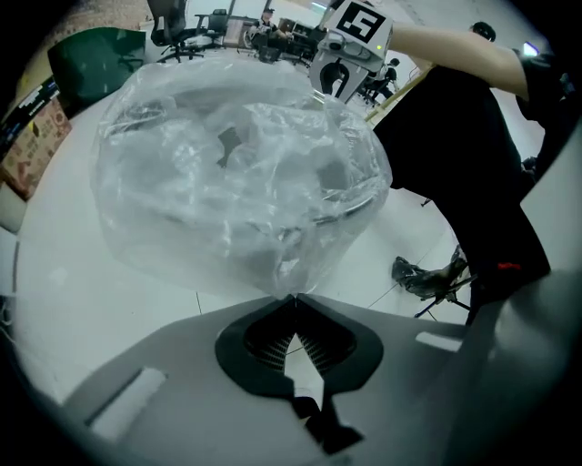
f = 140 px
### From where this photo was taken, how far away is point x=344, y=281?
41.1 cm.

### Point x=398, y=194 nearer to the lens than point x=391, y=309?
nope

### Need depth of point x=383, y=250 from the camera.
Close to 52.2 cm.

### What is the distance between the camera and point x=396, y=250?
55.6 cm.

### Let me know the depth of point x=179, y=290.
Somewhere near 24.5 cm.

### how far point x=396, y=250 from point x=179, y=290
~81.7 cm

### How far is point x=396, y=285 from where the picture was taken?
Around 48.3 cm.

